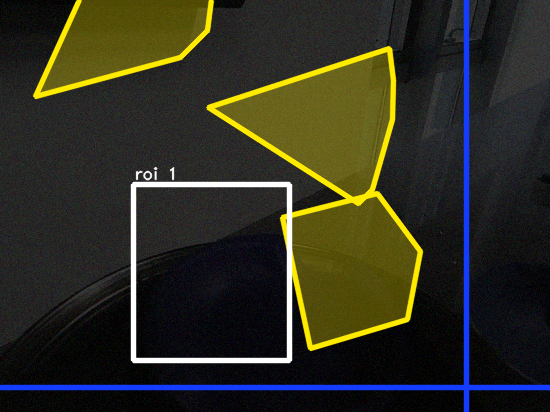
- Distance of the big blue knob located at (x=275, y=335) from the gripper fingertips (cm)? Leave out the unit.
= 2.7
